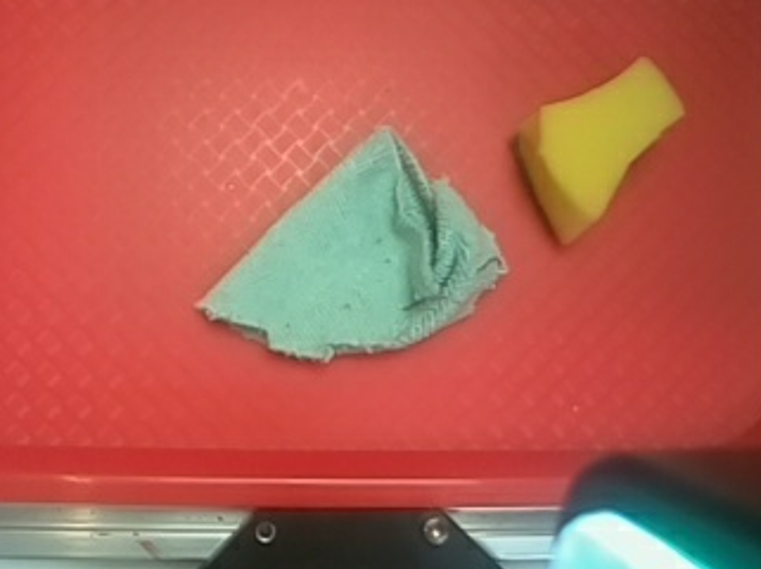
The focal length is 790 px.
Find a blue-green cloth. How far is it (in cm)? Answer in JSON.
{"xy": [363, 257], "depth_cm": 28.4}
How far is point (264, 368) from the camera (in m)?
0.289
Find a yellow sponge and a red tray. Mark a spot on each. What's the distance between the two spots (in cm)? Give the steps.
Yellow sponge: at (596, 150), depth ≈ 26.8 cm
Red tray: at (271, 463), depth ≈ 28.1 cm
Offset in the image plane ≈ 15.8 cm
Depth offset = 28.1 − 26.8 = 1.3 cm
Distance = √(offset in the image plane² + depth offset²) = √(15.8² + 1.3²) = 15.9 cm
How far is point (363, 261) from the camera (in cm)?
28.4
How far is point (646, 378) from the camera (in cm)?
28.9
